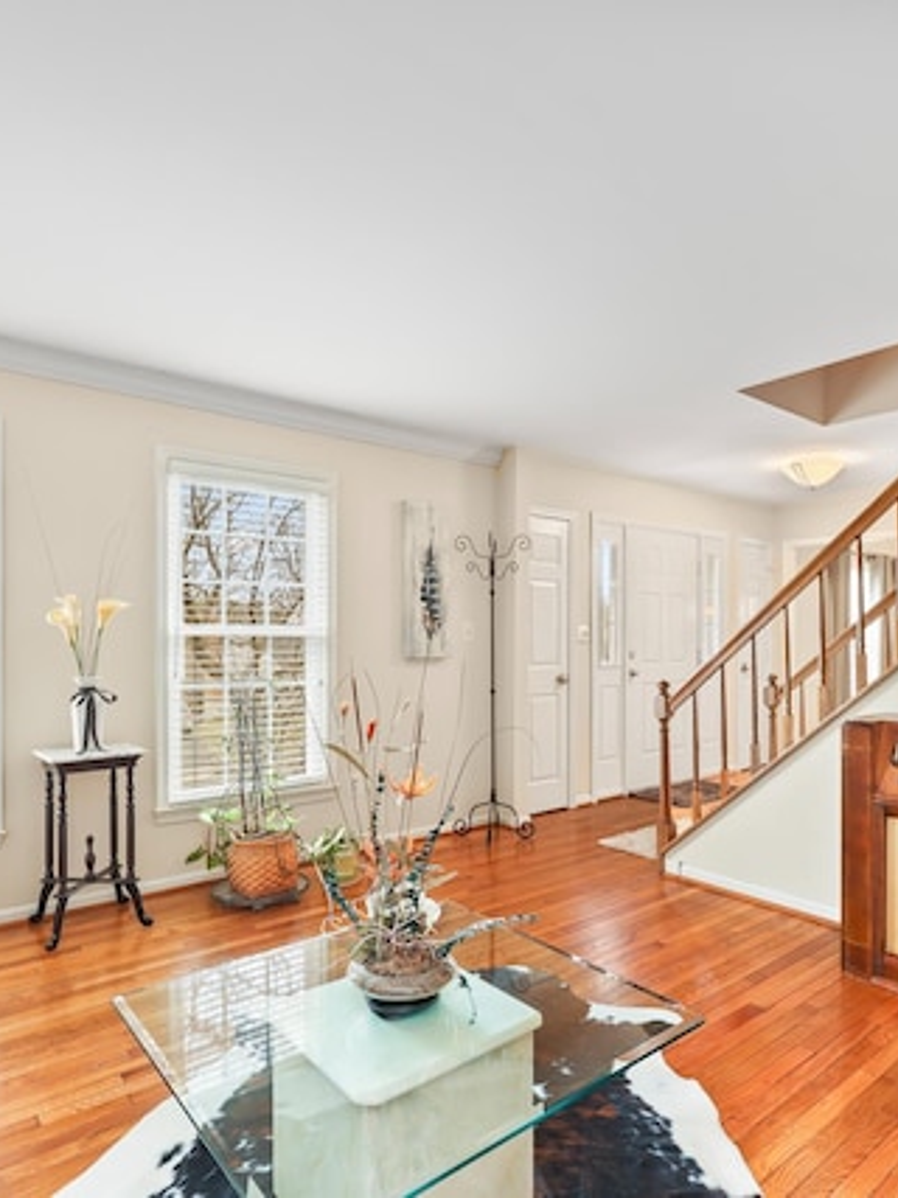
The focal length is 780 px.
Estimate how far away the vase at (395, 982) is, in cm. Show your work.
Endpoints: (347, 973), (456, 973)
Actual size ≈ 23.3 cm
Size in the image = 456 - 347 = 109 px
Distance = focal length · actual size / size in the image = 780 · 23.3 / 109 = 166.7 cm
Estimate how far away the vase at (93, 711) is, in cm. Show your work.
Endpoints: (97, 680), (77, 753)
Actual size ≈ 33.4 cm
Size in the image = √((97 - 77)² + (753 - 680)²) = 76 px
Distance = focal length · actual size / size in the image = 780 · 33.4 / 76 = 342.8 cm
